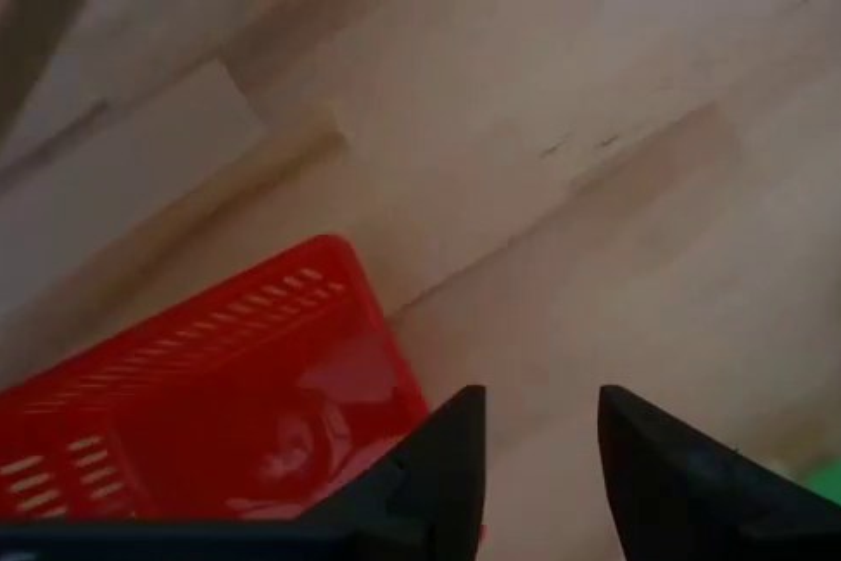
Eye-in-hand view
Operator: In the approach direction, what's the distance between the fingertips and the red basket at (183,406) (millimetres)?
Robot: Approx. 114 mm.
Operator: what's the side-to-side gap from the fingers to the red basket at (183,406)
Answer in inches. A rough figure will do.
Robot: Left 6 in.
